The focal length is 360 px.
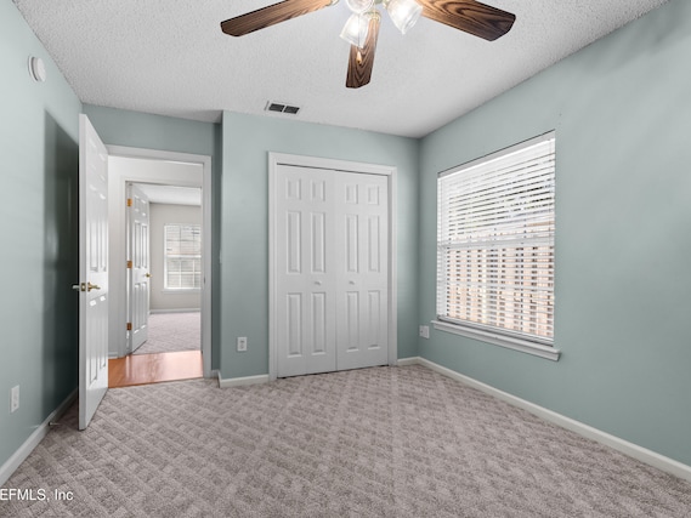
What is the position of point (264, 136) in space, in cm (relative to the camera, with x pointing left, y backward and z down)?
(75, -329, -113)

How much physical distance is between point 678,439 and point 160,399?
3.26 m

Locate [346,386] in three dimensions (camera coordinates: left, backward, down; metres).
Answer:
(0.00, -3.13, 1.11)

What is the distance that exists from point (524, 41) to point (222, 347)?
10.3 ft

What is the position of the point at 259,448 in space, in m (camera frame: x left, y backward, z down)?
(0.50, -2.06, 1.09)

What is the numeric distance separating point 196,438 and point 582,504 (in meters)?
2.03

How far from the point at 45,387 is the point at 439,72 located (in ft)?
11.0

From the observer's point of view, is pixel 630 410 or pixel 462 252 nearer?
pixel 630 410

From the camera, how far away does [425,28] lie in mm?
2105

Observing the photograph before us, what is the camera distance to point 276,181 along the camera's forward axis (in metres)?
3.33

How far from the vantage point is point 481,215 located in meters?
3.16

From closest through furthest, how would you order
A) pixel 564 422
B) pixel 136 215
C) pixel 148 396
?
1. pixel 564 422
2. pixel 148 396
3. pixel 136 215

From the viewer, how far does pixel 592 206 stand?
7.54ft

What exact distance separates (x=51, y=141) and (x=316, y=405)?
2.56 m

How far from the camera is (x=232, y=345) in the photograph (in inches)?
124

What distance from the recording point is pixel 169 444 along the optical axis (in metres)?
2.09

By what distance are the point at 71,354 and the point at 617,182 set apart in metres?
3.90

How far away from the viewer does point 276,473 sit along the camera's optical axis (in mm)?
1814

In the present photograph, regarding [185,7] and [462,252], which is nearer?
[185,7]

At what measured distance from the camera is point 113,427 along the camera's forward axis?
2.29 metres

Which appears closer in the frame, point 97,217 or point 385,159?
point 97,217

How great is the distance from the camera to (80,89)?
2.71 meters

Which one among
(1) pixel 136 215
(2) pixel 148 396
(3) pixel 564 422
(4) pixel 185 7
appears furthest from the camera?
(1) pixel 136 215
